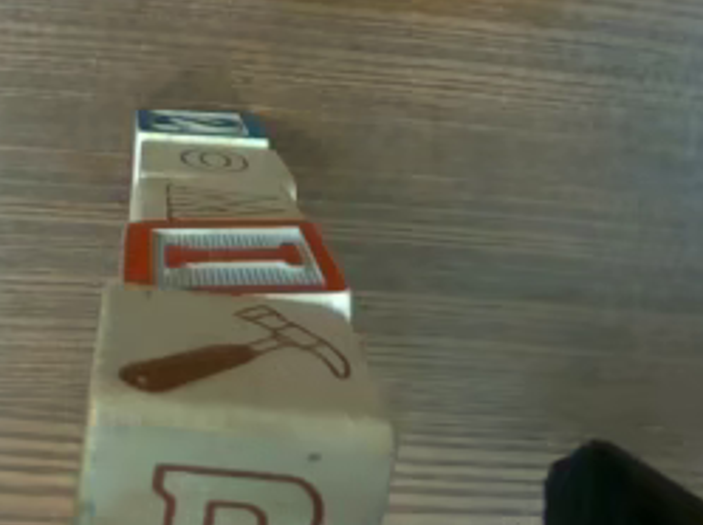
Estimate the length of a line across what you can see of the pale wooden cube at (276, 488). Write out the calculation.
Real size ≈ 3.0 cm
Edges: (84, 465), (384, 501)
Size in the image = √((384 - 84)² + (501 - 465)²) = 302 px
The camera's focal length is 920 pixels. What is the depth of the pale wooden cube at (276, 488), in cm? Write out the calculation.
Distance from the camera = focal length × real size / size in the image = 920 × 3.0 / 302 = 9.1 cm
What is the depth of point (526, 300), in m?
0.253
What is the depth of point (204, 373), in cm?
9.4
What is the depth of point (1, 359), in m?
0.244
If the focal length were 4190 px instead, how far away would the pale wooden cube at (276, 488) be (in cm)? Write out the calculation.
Distance from the camera = focal length × real size / size in the image = 4190 × 3.0 / 302 = 41.6 cm
